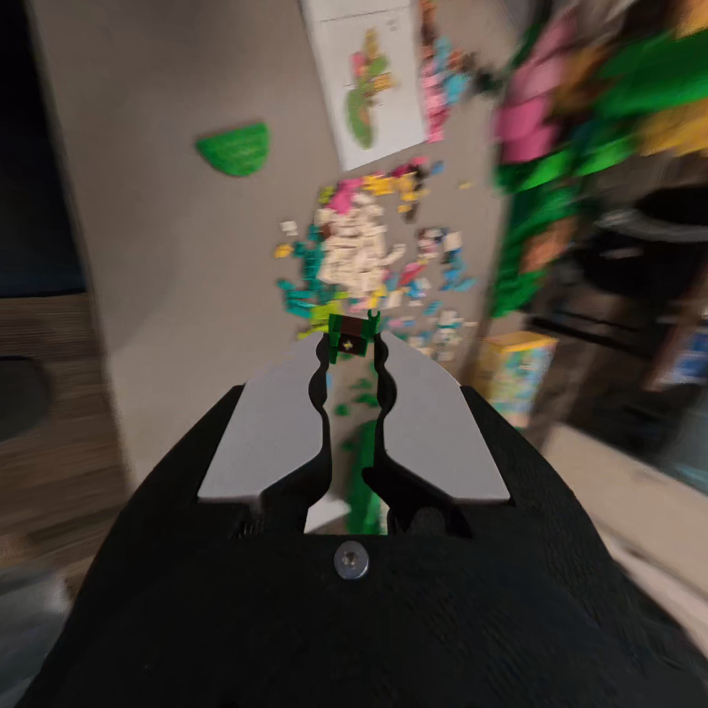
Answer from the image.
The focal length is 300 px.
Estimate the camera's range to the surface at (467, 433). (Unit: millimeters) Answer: Close to 78 mm.
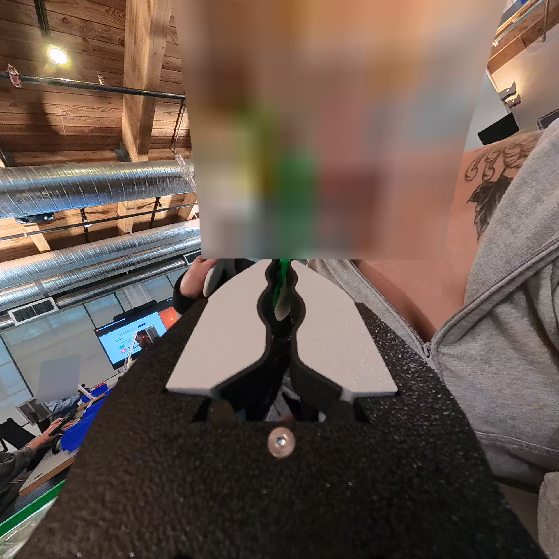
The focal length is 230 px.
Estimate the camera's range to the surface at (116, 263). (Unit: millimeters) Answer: Close to 4715 mm.
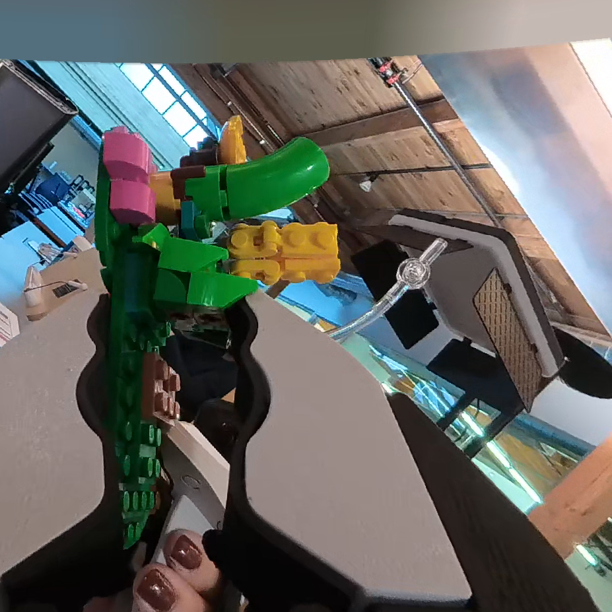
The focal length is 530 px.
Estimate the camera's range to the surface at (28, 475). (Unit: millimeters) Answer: Close to 68 mm.
